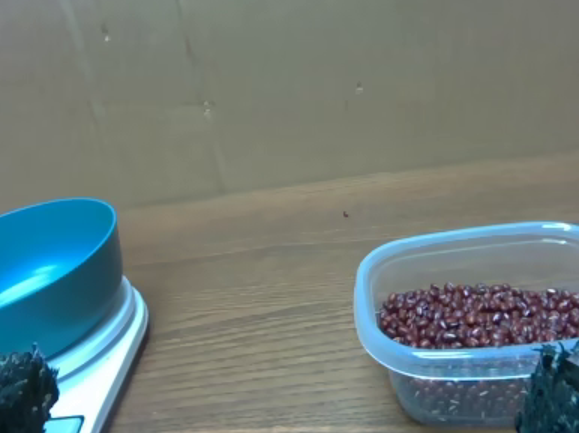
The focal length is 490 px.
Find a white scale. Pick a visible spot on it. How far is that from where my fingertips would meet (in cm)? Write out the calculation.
Where the fingertips would meet: at (295, 378), depth: about 9.5 cm
White scale: at (92, 364), depth: about 35.0 cm
Forward = object depth - fingertip depth = 35.0 - 9.5 = 25.5 cm
Right of the fingertips: about -14.7 cm
Down from the fingertips: about 8.4 cm
Straight-line distance = sqrt(forward^2 + right^2 + down^2) = sqrt(25.5^2 + (-14.7)^2 + 8.4^2) = 30.6 cm
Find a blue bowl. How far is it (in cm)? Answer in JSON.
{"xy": [32, 256], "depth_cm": 43.2}
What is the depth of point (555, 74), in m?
0.558
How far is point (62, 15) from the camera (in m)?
0.570
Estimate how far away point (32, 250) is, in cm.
43.2
